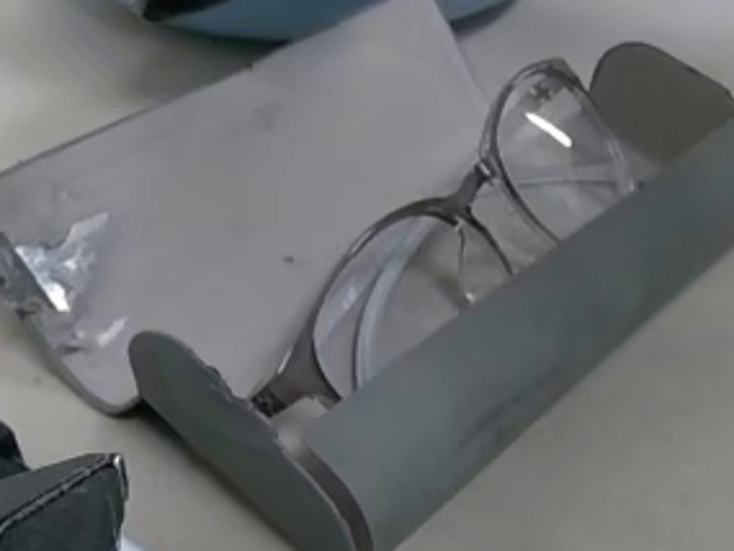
Need depth of the point at (480, 364) from the camera. Report lengths in centimeters. -> 17.1 cm
Need depth of the point at (591, 369) from the camera. Report lengths in centimeters. -> 19.5 cm
Need depth of the point at (320, 289) from the camera. Report lengths in centimeters. -> 21.7 cm
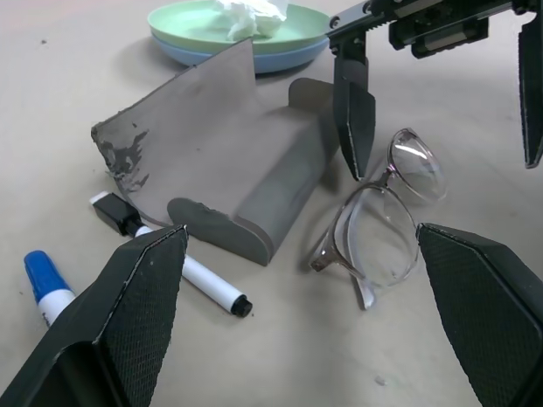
Need depth of the point at (219, 153) from the camera. Report lengths in centimeters. -> 21.8 cm
Need depth of the light blue plate at (282, 61) from the camera. Report lengths in centimeters. -> 30.3 cm
Need depth of the point at (446, 144) from the camera. Report lengths in centimeters. -> 22.5 cm
